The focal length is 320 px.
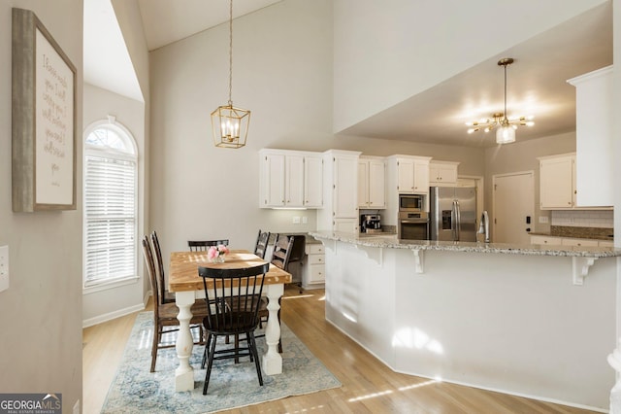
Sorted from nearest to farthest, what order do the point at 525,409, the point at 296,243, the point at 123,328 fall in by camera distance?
the point at 525,409 → the point at 123,328 → the point at 296,243

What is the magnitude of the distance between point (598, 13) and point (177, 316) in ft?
12.8

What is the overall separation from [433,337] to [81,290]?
2.46 m

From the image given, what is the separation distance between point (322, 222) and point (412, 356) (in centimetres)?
335

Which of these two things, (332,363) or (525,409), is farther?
(332,363)

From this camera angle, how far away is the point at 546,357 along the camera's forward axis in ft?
7.52

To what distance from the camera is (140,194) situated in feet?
14.3

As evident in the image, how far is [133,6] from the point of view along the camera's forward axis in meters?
3.44

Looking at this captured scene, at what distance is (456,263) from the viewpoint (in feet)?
8.36

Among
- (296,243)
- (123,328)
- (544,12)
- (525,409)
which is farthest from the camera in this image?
(296,243)

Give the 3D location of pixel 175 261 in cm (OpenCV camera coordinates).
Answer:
(-134, 54, 320)

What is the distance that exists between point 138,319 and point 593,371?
14.3 feet

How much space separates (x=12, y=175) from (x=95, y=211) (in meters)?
3.16

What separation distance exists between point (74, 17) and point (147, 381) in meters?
2.46

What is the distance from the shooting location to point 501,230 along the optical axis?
6977mm

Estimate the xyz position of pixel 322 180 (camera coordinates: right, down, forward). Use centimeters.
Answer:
(21, -47, 573)

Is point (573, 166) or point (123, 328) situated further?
point (573, 166)

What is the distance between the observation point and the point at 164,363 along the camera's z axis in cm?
279

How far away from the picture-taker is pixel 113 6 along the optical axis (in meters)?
2.42

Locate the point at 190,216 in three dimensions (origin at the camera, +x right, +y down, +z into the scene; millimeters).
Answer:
(-1889, 145, 5098)

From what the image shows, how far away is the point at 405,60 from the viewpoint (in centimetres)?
420

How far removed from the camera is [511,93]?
402 centimetres
